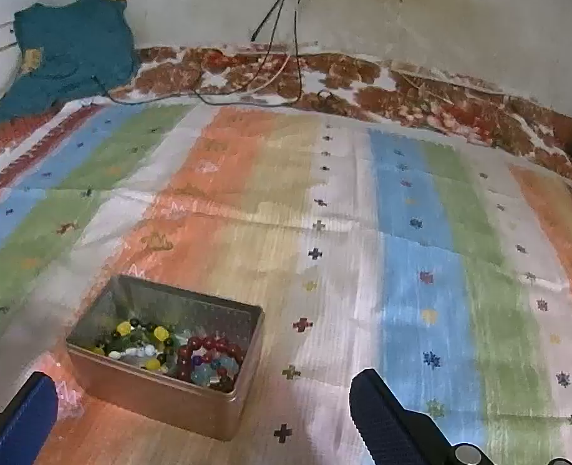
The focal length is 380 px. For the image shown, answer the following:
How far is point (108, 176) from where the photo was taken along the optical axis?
564 mm

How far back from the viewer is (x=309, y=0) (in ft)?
3.228

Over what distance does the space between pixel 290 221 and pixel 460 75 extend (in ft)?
2.851

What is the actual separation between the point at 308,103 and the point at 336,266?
1.829ft

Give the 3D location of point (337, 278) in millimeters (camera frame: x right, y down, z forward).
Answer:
(58, 50, 430)

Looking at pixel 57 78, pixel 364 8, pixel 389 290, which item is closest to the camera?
pixel 389 290

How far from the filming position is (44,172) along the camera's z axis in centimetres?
57.4

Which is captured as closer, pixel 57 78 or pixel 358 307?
pixel 358 307

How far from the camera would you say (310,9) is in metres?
1.000

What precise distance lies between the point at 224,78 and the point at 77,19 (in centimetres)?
58.0

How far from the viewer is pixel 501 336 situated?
38.8 centimetres

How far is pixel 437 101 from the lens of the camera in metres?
0.931

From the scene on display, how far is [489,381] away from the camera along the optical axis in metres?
0.338

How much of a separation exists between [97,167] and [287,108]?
44.5cm

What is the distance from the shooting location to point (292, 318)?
376 millimetres

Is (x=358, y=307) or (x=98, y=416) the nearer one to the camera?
(x=98, y=416)

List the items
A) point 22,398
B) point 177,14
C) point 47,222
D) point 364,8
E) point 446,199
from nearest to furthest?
point 22,398, point 47,222, point 446,199, point 364,8, point 177,14

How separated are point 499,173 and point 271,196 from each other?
1.715ft

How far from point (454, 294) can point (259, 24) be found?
97.7cm

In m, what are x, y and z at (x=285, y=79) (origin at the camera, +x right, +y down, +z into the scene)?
(0.012, -0.405, 0.966)

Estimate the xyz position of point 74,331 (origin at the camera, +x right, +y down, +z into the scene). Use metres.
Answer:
(-0.165, 0.077, 0.263)

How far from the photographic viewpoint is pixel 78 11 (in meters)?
0.991

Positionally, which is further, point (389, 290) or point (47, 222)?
point (47, 222)
